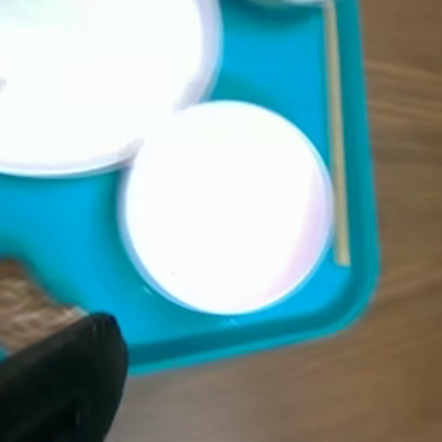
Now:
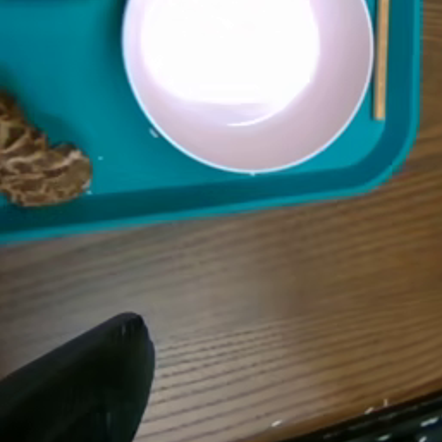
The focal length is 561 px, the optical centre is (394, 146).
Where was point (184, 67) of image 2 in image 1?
[172, 228]
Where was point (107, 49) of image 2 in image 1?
[105, 221]
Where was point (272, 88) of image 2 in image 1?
[248, 242]
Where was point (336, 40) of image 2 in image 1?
[300, 196]
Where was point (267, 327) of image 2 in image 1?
out of view
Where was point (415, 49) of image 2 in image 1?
[369, 200]
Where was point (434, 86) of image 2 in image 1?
[389, 233]
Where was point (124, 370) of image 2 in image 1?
on the gripper
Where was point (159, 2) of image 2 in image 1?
[153, 175]
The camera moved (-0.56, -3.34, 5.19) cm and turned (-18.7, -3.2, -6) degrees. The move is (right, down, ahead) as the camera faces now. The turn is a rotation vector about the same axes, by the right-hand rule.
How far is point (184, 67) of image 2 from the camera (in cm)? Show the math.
Same point in image 1: (172, 228)
Lens distortion: small
Corrected for the turn = (172, 228) rotated by (18.7, 3.2, 6) degrees = (208, 22)
Parallax in y = 22 − 67 = -45 px
Pixels from centre = 22 − 146 = -124 px
Depth = (focal length × move down − pixels from centre × move ahead) ÷ parallax = (561 × (-3.34) − (-124) × 5.19) ÷ (-45) = (-1873.74 − (-643.56)) ÷ (-45) = -1230.18 ÷ (-45) = 27.3 cm
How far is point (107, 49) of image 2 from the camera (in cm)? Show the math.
Same point in image 1: (105, 221)
Lens distortion: small
Corrected for the turn = (105, 221) rotated by (18.7, 3.2, 6) degrees = (142, 8)
Parallax in y = 8 − 49 = -41 px
Pixels from centre = 8 − 146 = -138 px
Depth = (focal length × move down − pixels from centre × move ahead) ÷ parallax = (561 × (-3.34) − (-138) × 5.19) ÷ (-41) = (-1873.74 − (-716.22)) ÷ (-41) = -1157.52 ÷ (-41) = 28.2 cm
